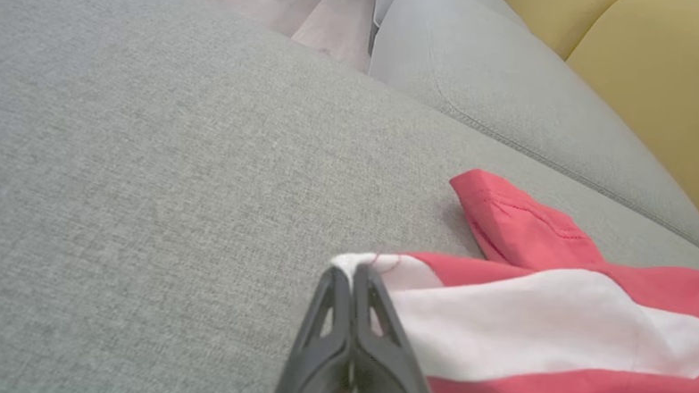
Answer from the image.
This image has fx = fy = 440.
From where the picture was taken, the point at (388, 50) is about one thousand ninety-five millimetres away.
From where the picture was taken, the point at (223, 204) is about one hundred eighty-three millimetres away.
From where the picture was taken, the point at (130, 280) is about one hundred forty-one millimetres away.
